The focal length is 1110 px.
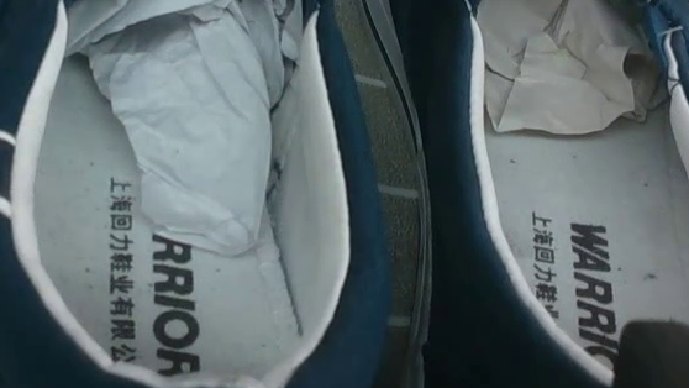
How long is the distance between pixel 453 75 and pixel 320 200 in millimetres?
44

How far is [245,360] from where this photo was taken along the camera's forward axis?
0.697 feet

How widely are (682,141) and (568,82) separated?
0.049m

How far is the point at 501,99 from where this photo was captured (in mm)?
275

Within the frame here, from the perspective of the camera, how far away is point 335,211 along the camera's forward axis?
0.628ft

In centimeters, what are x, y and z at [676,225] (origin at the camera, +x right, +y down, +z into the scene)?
(7.4, 0.7, 25.5)

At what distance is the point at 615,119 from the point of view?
0.269m

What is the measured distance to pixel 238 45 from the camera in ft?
0.785

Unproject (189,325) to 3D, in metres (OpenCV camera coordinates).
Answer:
(-0.030, 0.025, 0.215)

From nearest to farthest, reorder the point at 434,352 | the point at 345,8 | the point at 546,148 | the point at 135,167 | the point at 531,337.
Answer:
the point at 531,337
the point at 434,352
the point at 135,167
the point at 546,148
the point at 345,8

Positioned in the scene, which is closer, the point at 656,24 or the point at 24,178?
the point at 24,178

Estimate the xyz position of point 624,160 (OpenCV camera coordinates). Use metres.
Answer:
(0.066, -0.008, 0.267)

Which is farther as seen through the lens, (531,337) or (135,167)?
(135,167)

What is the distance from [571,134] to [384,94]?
0.182 feet

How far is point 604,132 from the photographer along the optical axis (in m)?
0.273

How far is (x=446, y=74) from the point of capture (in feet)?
0.755

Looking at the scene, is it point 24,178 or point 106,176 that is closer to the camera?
point 24,178

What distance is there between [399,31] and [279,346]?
0.316 ft

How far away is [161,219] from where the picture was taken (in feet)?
0.742

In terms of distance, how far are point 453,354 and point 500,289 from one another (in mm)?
21

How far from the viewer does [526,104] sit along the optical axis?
0.274 metres

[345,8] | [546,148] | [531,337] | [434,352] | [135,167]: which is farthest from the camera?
[345,8]

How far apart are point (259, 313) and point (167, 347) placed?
0.065 feet
